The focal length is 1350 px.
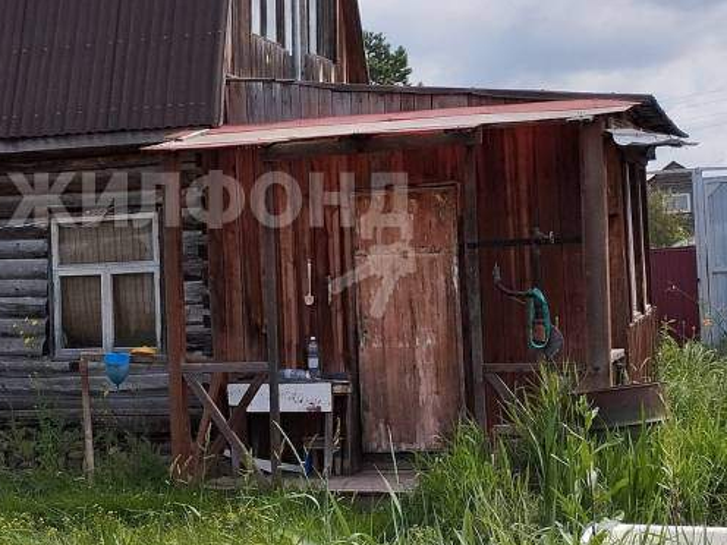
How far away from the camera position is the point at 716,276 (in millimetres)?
17983

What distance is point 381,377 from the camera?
38.5ft

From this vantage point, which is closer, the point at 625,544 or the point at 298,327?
the point at 625,544

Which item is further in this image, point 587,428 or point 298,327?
point 298,327

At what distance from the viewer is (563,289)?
11.3 metres

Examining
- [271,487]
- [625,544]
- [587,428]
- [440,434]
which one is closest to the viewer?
[625,544]

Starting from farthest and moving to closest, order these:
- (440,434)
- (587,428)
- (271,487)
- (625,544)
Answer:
1. (440,434)
2. (271,487)
3. (587,428)
4. (625,544)

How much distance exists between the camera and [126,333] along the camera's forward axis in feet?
42.1

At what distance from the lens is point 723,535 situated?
20.2ft

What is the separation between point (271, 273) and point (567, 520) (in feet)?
13.2

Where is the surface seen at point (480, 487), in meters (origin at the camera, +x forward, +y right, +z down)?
(6.76, 0.56, 1.05)

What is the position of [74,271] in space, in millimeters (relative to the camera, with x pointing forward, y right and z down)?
(12910, -2803, -6)

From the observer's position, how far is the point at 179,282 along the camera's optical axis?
1046 centimetres

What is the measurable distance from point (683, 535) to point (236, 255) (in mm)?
6681

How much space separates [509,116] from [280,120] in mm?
3488

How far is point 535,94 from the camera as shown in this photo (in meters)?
11.8

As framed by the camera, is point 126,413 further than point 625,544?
Yes

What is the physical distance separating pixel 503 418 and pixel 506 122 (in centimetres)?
243

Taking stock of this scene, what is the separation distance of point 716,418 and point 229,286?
14.8 ft

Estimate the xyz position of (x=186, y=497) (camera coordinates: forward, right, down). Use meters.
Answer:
(9.73, -1.28, 1.62)

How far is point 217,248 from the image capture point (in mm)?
12115

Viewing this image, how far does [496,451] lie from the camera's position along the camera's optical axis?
7629 millimetres

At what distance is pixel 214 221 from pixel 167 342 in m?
1.16
